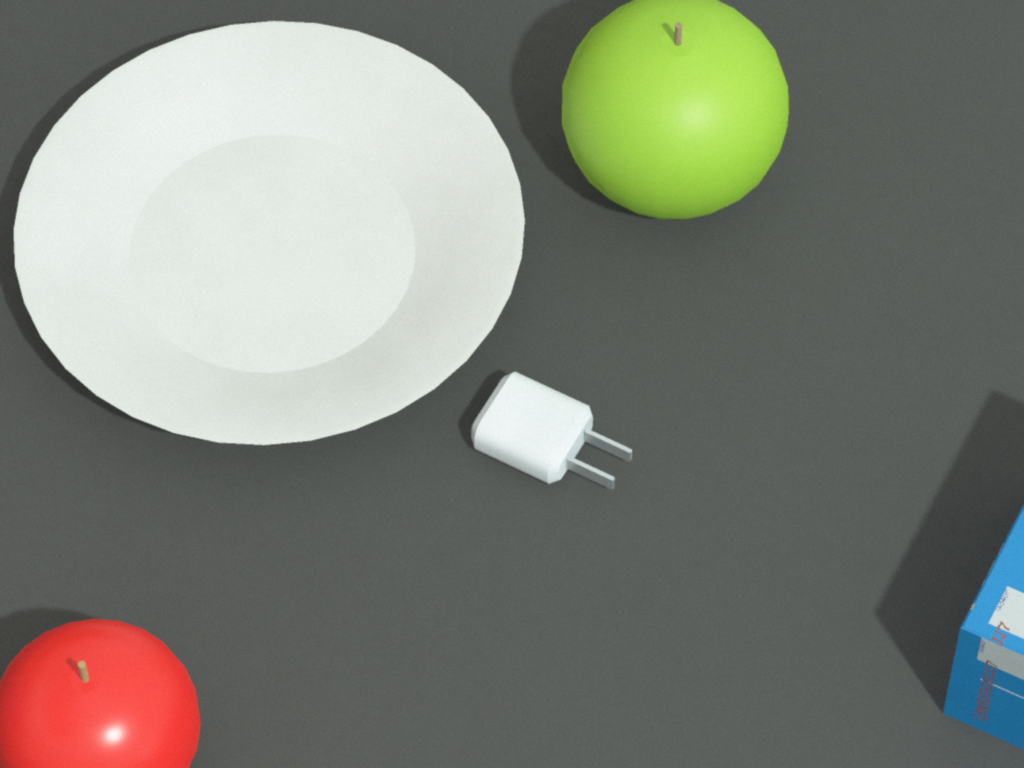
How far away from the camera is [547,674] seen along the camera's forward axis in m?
1.235

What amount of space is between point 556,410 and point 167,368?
0.139 metres

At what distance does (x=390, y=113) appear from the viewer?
4.408 feet

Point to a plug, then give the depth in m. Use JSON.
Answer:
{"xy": [540, 431], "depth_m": 1.266}

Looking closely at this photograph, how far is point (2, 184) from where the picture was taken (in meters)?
1.343

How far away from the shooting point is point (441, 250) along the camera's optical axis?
4.317 ft

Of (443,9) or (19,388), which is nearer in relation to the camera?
(19,388)

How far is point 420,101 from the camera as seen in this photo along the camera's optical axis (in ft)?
4.400

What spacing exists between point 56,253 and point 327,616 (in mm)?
172

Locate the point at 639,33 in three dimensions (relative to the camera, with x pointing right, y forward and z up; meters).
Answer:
(0.045, 1.285, 0.123)

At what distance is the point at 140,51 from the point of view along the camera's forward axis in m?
1.375

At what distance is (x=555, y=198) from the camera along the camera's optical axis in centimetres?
133.7

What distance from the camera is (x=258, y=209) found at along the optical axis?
133.1cm

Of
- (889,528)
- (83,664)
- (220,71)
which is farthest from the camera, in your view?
(220,71)

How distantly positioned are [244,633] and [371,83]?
22.5 centimetres

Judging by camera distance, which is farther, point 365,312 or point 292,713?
point 365,312

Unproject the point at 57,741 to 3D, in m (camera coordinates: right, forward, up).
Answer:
(-0.144, 1.161, -0.114)

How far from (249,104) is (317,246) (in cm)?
6.6
